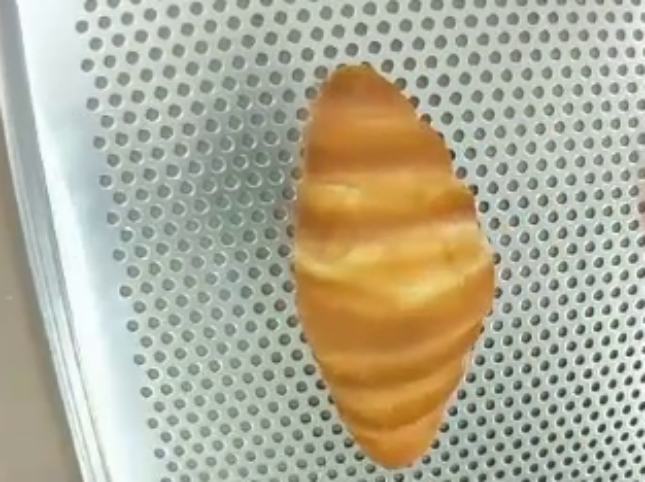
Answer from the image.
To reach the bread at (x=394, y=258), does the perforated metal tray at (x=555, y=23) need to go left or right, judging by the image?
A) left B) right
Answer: A
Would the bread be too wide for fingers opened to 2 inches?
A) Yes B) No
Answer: A
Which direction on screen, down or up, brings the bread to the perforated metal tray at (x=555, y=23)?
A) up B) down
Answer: A
